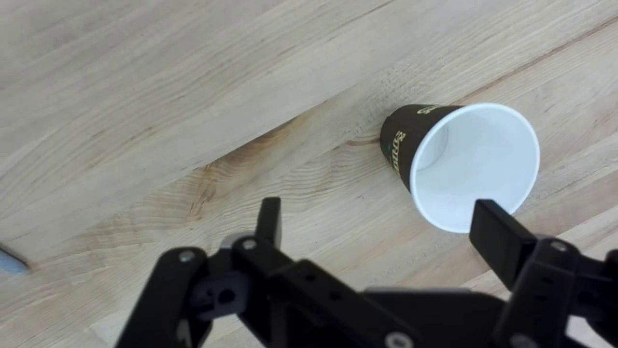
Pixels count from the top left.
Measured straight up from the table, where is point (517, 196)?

10.6 cm

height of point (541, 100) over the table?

0.0 cm

